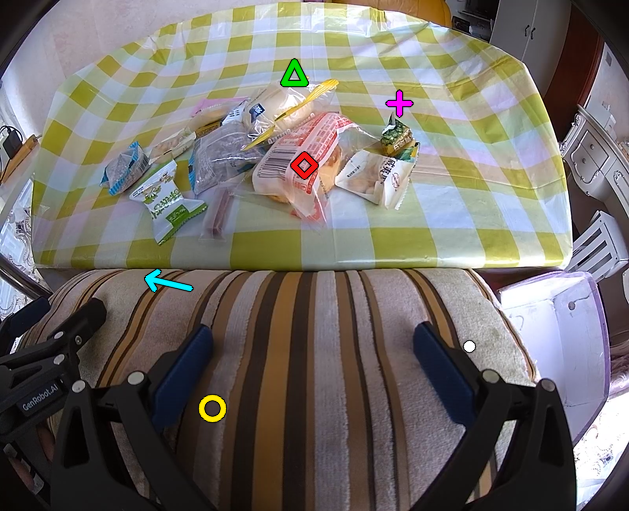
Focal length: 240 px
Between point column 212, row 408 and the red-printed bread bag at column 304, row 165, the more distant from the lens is the red-printed bread bag at column 304, row 165.
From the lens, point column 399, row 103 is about 318 mm away.
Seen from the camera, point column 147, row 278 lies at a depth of 147 mm.
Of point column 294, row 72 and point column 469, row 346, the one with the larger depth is point column 294, row 72.
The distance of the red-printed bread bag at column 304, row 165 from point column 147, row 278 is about 142 mm.
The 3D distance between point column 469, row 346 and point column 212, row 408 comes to 128 mm.
